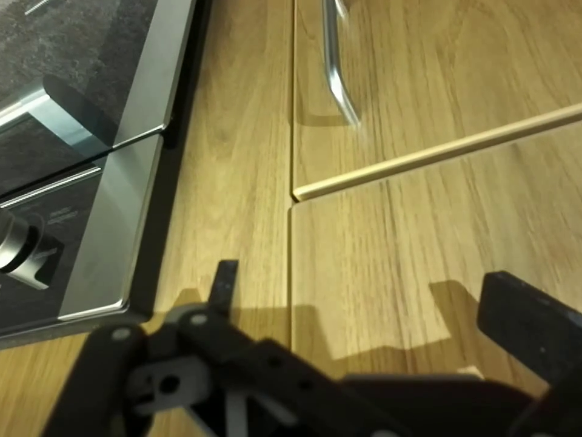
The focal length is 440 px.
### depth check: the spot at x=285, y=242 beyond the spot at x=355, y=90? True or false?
false

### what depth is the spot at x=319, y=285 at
20.0 cm

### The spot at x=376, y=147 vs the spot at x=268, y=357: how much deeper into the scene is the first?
13.8 cm

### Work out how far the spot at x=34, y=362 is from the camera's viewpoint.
26.2 cm

